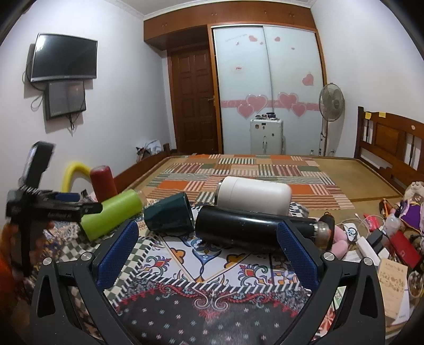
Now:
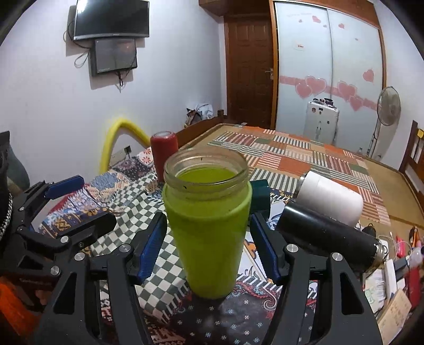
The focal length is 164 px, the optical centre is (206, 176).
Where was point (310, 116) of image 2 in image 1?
[255, 133]
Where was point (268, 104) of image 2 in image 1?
[215, 131]
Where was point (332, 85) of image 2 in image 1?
[273, 98]
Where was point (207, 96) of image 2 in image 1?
[155, 134]
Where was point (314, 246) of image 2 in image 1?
[238, 241]
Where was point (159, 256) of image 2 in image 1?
hidden
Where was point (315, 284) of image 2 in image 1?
[252, 278]
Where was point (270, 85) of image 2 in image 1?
[213, 112]
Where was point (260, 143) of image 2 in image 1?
[205, 168]
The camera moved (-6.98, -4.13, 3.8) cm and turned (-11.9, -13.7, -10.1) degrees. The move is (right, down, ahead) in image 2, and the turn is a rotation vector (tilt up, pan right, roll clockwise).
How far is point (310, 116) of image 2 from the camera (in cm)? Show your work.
Match in image 1: (255, 133)
Lens distortion: too large to triangulate
Depth by eye ≈ 134.4 cm
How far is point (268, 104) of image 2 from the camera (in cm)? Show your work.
Match in image 1: (215, 131)
Lens distortion: too large to triangulate
Depth by eye ≈ 232.9 cm
